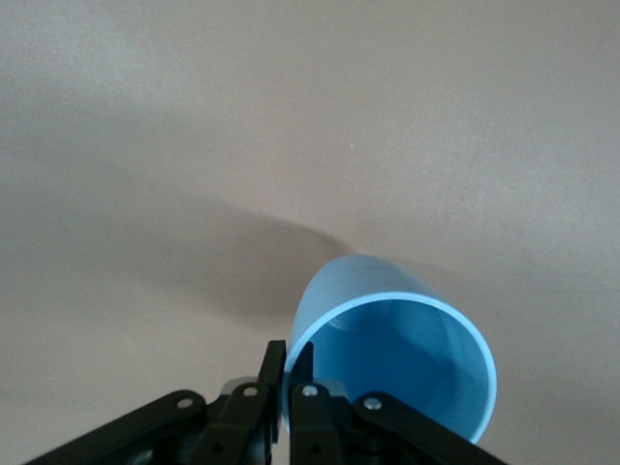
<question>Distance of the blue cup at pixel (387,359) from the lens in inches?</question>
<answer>8.3</answer>
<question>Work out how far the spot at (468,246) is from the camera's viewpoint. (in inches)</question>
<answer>9.8</answer>
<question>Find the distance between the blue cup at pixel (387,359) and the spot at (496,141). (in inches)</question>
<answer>5.9</answer>
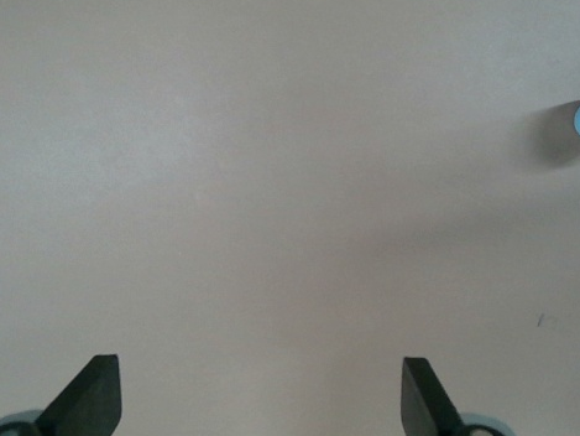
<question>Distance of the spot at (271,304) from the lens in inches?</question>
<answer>25.6</answer>
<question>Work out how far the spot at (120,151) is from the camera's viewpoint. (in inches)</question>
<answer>24.5</answer>
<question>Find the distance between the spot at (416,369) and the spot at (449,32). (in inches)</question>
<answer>22.1</answer>
